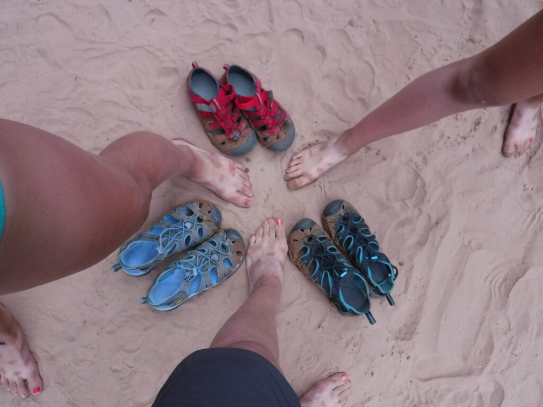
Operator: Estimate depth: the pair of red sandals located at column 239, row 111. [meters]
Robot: The depth is 0.866 meters.
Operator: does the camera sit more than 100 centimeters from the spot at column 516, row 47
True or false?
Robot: false
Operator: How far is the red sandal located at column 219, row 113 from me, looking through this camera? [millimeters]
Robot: That's 823 millimeters.
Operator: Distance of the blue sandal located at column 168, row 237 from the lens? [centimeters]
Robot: About 80.8 centimeters from the camera.
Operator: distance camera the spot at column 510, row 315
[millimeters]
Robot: Roughly 898 millimeters from the viewpoint.
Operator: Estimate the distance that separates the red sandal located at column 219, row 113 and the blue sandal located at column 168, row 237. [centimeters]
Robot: approx 28.6 centimeters
